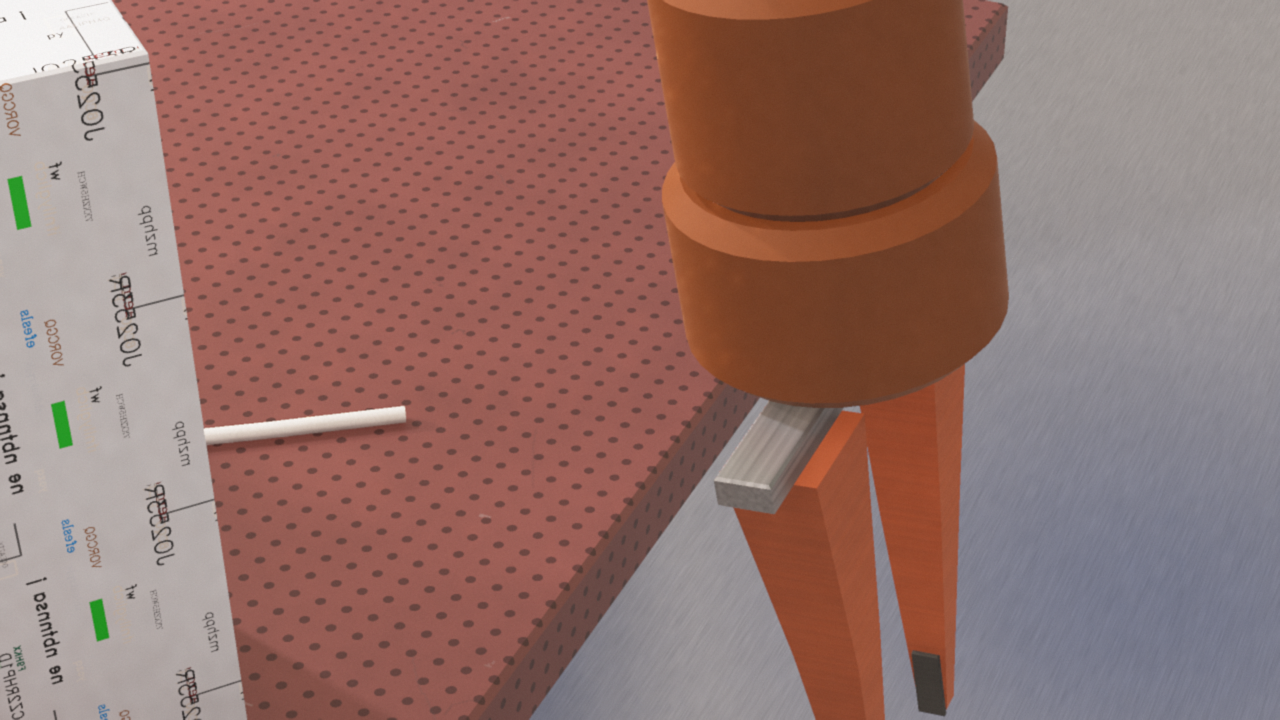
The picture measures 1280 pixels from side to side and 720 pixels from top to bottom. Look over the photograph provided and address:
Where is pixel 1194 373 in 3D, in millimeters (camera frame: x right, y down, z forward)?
(498, 12, 2062)

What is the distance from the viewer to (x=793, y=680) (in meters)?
1.736

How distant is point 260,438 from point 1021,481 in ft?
4.286

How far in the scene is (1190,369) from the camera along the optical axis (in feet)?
6.783

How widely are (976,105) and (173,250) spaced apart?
6.706 feet

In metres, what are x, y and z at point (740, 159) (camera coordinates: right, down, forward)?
(0.016, -0.032, 0.365)

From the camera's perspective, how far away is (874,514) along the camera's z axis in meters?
1.901

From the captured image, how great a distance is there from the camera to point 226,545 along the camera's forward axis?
666 millimetres

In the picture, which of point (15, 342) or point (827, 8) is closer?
point (827, 8)

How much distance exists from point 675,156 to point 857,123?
0.038m

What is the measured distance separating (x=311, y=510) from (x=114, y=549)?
139 mm

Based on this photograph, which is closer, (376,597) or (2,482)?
(2,482)

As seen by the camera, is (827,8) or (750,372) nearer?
(827,8)

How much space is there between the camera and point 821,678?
0.422 metres

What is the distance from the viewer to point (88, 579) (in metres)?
0.544

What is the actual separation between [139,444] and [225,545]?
0.140 m

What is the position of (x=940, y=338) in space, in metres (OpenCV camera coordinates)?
(0.050, -0.004, 0.380)

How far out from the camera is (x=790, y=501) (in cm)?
38.6

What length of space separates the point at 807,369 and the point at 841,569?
40mm

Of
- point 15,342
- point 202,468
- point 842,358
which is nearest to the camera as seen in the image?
point 842,358

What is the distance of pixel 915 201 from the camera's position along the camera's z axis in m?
0.371

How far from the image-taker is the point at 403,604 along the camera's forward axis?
0.644m

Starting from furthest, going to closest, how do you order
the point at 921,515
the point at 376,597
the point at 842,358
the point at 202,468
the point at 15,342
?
1. the point at 376,597
2. the point at 202,468
3. the point at 15,342
4. the point at 921,515
5. the point at 842,358
